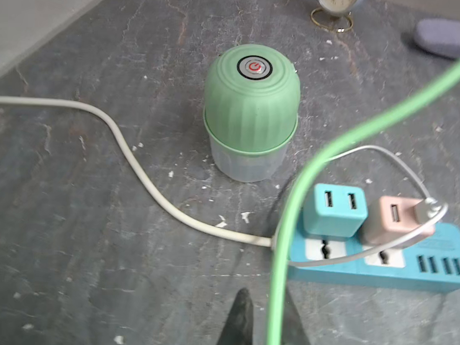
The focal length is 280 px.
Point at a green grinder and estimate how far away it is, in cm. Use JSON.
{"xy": [252, 90], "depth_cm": 21.6}
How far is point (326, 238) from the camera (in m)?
0.234
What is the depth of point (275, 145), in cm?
25.0
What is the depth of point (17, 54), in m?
0.391
